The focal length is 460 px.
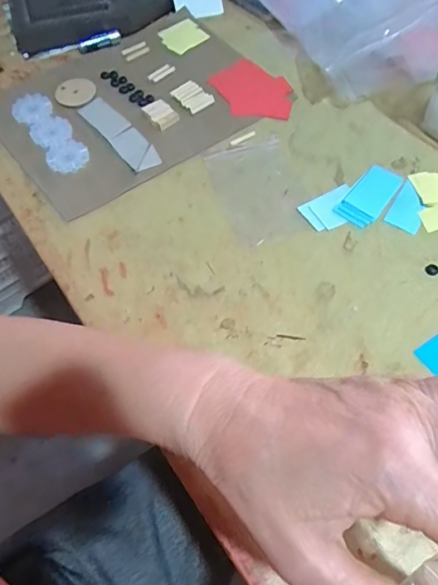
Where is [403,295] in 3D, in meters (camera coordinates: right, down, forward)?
(0.150, 0.002, 0.377)

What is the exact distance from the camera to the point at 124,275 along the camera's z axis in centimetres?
38.8

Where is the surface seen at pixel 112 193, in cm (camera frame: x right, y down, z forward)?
(-9.8, -9.1, 42.8)

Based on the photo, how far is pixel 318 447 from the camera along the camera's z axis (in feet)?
0.57

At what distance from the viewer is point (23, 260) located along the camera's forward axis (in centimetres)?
108.6

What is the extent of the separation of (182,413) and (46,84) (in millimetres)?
458

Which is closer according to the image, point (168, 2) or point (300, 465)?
point (300, 465)

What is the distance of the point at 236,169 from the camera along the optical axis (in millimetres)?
446

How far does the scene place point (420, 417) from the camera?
18.0cm

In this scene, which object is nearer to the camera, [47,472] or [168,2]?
[168,2]

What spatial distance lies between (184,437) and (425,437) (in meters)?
0.10

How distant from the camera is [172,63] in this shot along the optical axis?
0.54 m

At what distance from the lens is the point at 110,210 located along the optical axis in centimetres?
42.0

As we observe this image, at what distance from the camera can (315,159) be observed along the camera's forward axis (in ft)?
1.52

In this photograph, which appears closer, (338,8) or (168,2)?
(338,8)

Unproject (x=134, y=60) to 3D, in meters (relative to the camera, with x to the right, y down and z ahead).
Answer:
(-0.096, -0.265, 0.531)

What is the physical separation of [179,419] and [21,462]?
98.5 cm

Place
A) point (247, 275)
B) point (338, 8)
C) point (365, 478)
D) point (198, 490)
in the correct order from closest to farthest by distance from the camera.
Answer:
point (365, 478) → point (198, 490) → point (247, 275) → point (338, 8)

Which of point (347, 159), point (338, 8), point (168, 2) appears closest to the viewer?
point (347, 159)

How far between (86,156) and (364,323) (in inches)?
11.89

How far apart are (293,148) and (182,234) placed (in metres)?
0.15

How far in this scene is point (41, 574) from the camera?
16.04 inches

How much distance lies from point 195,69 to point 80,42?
13.8cm
